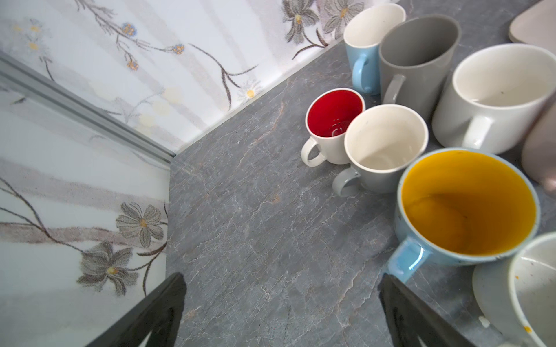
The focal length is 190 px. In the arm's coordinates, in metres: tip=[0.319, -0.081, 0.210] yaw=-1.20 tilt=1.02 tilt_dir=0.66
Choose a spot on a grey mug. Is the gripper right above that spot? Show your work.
Grey mug: at (418, 46)
Where the gripper would land: (347, 281)
Error right in the picture ≈ 0.146 m
Error up in the picture ≈ 0.259 m
Picture right, in the arm's axes = (cos(yaw), sin(yaw)) = (cos(-1.20), sin(-1.20)) = (0.362, -0.932)
Picture up, in the arm's axes = (-sin(yaw), cos(yaw)) = (0.932, 0.362)
Move = error right * picture right + error up * picture up = 0.146 * (0.362, -0.932) + 0.259 * (0.932, 0.362) = (0.294, -0.042) m
Goal = tip + move = (0.319, -0.081) + (0.294, -0.042) = (0.613, -0.123) m
Length of the move = sqrt(0.294^2 + (-0.042)^2) = 0.297 m
Lined up (within 0.02 m)? 0.297 >= 0.02, so no
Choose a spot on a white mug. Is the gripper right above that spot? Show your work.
White mug: at (502, 84)
Where the gripper would land: (347, 281)
Error right in the picture ≈ 0.218 m
Error up in the picture ≈ 0.192 m
Picture right, in the arm's axes = (cos(yaw), sin(yaw)) = (cos(-1.20), sin(-1.20)) = (0.362, -0.932)
Picture up, in the arm's axes = (-sin(yaw), cos(yaw)) = (0.932, 0.362)
Move = error right * picture right + error up * picture up = 0.218 * (0.362, -0.932) + 0.192 * (0.932, 0.362) = (0.258, -0.134) m
Goal = tip + move = (0.319, -0.081) + (0.258, -0.134) = (0.577, -0.215) m
Length of the move = sqrt(0.258^2 + (-0.134)^2) = 0.291 m
Lined up (within 0.02 m)? 0.291 >= 0.02, so no
